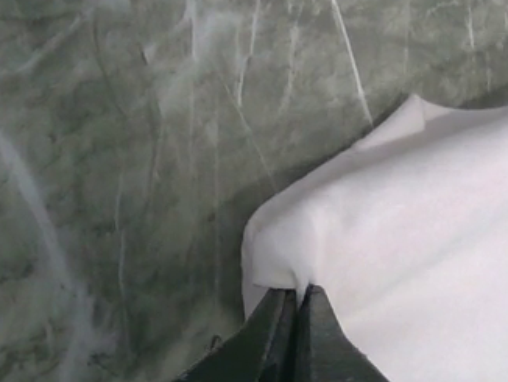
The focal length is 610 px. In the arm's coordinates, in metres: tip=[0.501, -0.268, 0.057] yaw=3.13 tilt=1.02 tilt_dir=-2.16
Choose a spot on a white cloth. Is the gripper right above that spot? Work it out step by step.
White cloth: at (502, 254)
Spot straight below the gripper: (219, 274)
Error right in the image ≈ 0.101 m
Error up in the image ≈ 0.001 m
Image right, in the arm's axes = (cos(yaw), sin(yaw)) = (cos(3.13), sin(3.13)) = (-1.000, 0.012)
Image up, in the arm's axes = (-sin(yaw), cos(yaw)) = (-0.012, -1.000)
Move = error right × image right + error up × image up = 0.101 × (-1.000, 0.012) + 0.001 × (-0.012, -1.000) = (-0.101, 0.000) m
Goal = tip + move = (0.501, -0.268) + (-0.101, 0.000) = (0.400, -0.268) m
Distance to move = √((-0.101)² + 0.000²) = 0.101 m
Lined up (within 0.02 m)? 0.101 ≥ 0.02, so no
